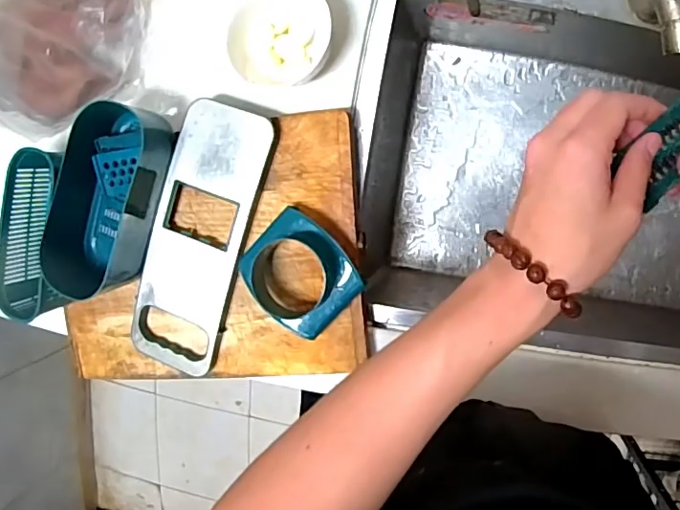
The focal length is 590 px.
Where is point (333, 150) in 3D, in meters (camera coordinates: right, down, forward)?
(-0.009, -0.106, 0.596)

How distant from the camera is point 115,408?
161.5cm

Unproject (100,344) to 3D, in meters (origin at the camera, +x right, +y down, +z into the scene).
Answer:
(-0.306, 0.104, 0.688)

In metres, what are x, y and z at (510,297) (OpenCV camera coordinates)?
(0.094, 0.024, 0.316)

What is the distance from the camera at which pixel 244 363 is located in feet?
2.106

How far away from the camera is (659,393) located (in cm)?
55.6

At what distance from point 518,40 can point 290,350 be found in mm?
490

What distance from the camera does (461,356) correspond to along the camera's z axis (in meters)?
0.310

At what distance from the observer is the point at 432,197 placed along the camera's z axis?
0.814m

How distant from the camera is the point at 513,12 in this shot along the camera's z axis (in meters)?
0.607

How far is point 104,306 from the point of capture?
2.203 feet

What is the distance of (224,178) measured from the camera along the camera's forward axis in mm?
607

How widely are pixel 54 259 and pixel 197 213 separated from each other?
0.177 metres

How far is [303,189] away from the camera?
1.985ft
